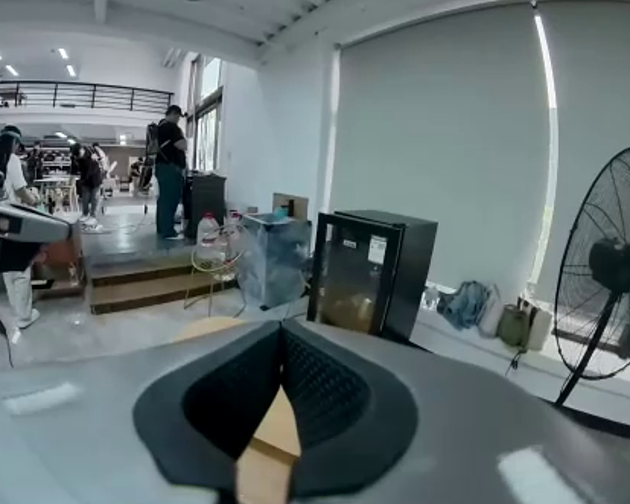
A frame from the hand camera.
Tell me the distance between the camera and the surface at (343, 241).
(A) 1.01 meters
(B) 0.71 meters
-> (A) 1.01 meters
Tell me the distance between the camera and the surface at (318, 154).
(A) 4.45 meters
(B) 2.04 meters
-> (B) 2.04 meters
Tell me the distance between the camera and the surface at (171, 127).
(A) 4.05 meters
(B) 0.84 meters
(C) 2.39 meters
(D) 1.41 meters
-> (C) 2.39 meters
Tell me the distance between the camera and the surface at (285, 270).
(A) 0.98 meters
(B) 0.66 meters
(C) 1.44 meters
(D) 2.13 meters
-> (D) 2.13 meters
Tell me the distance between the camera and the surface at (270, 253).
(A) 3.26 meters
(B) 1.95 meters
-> (B) 1.95 meters
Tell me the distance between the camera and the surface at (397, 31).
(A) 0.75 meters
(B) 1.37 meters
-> (B) 1.37 meters
